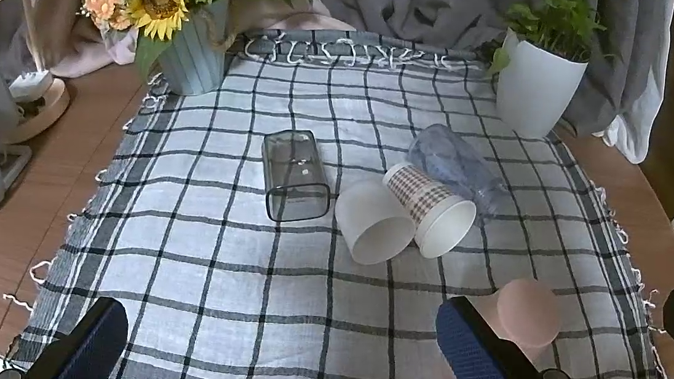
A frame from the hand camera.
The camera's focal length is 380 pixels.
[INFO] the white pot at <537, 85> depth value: 44 cm
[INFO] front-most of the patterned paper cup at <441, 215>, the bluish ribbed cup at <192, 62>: the patterned paper cup
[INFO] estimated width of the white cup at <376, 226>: 6 cm
